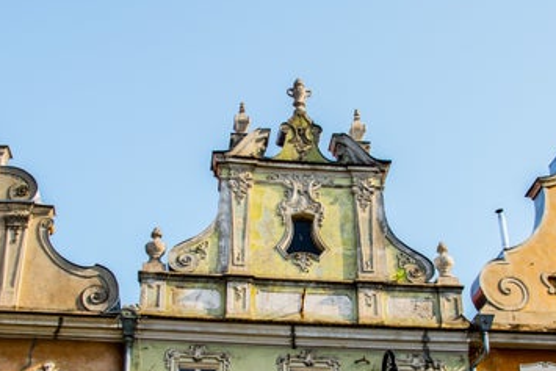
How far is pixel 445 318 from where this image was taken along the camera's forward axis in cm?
2281

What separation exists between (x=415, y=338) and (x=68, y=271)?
787 cm

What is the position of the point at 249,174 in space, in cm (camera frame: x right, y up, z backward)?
(-67, 25, -2435)

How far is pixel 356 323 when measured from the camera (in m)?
22.2

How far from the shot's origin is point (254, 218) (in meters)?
23.8

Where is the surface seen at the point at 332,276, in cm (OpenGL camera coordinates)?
(126, -209, -2317)

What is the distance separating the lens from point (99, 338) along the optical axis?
70.5ft

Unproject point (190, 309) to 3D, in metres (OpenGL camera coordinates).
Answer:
(-1.93, -2.72, -22.18)

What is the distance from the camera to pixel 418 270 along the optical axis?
77.5 feet

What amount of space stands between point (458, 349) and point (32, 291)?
31.1ft

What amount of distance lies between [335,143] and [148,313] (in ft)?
22.3

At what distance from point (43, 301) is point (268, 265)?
507cm

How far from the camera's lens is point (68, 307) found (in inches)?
867

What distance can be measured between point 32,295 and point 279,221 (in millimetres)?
5863

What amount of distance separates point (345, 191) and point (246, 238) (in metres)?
2.87

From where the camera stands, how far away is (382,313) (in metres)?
22.6

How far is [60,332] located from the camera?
21.4 metres

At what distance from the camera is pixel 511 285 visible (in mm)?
23711
